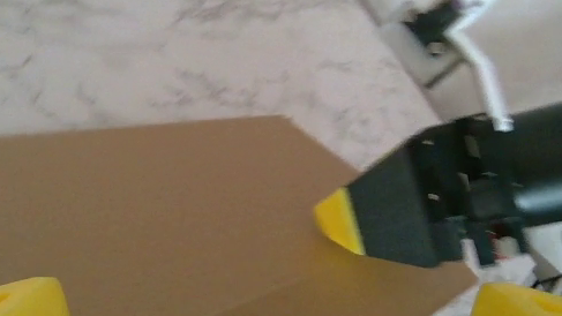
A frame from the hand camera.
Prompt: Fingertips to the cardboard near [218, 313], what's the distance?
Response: ~0.104 m.

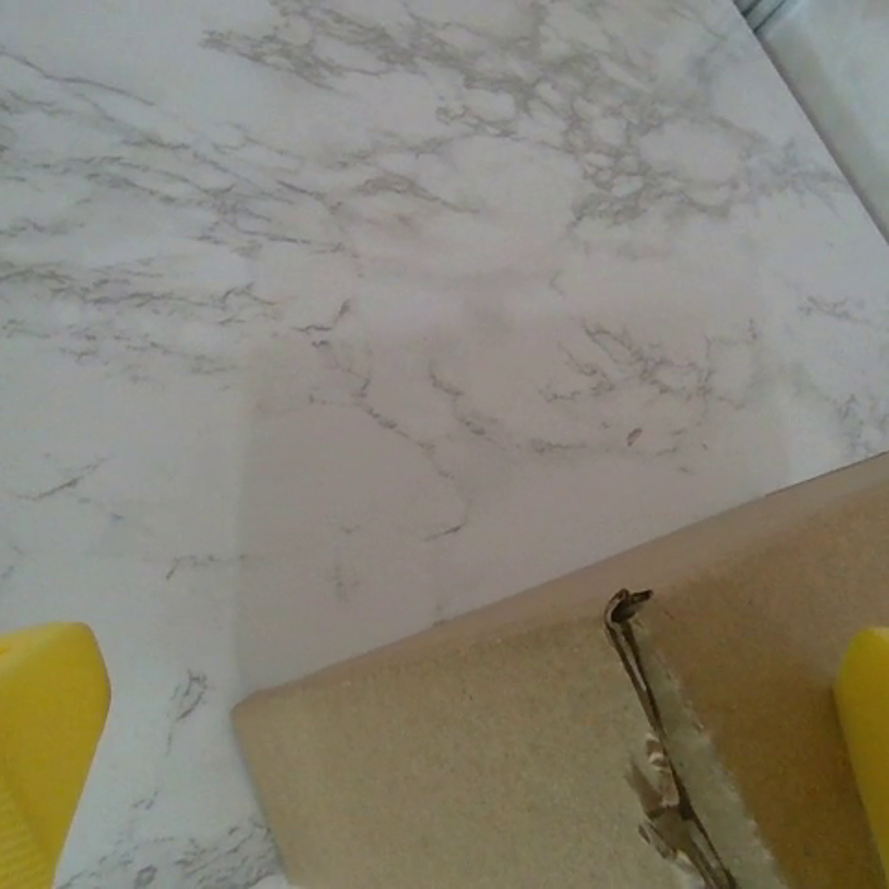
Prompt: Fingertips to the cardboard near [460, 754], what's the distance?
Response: ~0.032 m.

